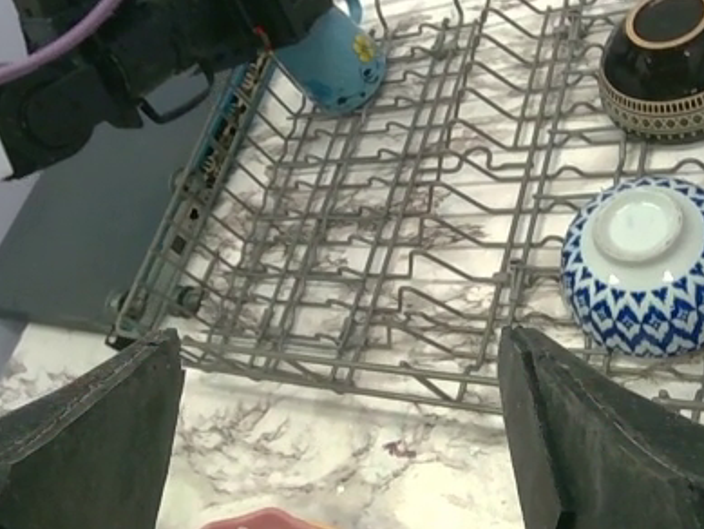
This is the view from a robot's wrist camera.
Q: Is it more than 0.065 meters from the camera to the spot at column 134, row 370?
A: yes
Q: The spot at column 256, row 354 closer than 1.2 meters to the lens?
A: yes
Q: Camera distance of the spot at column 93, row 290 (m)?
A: 0.703
